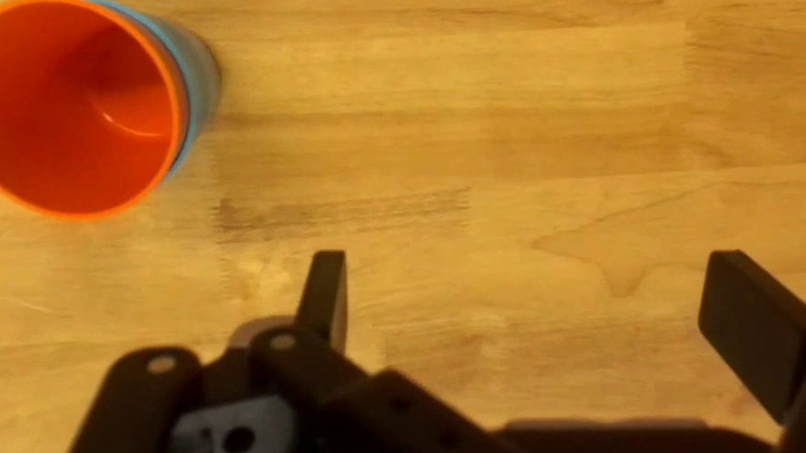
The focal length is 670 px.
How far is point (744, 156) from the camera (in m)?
0.344
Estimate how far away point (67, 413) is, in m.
0.378
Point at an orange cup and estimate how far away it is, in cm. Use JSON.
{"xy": [65, 110], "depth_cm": 28.9}
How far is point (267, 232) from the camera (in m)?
0.350
